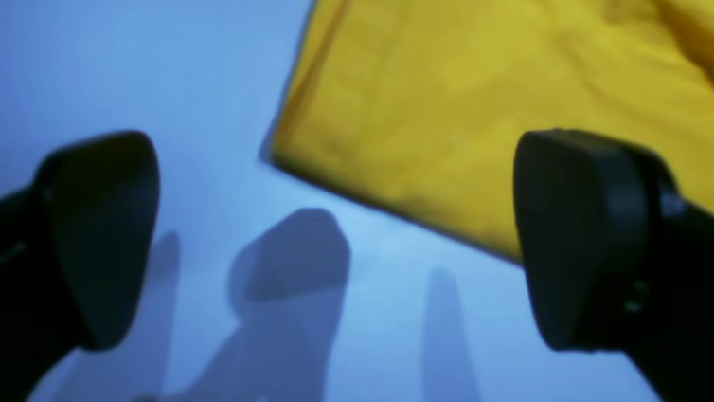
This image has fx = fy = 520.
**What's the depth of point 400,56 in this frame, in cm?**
18.8 centimetres

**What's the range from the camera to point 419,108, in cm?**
18.8 centimetres

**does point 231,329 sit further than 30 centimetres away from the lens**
No

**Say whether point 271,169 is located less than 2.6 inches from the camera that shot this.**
No

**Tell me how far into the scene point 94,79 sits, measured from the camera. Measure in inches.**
6.0 inches

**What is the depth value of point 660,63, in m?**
0.238 metres

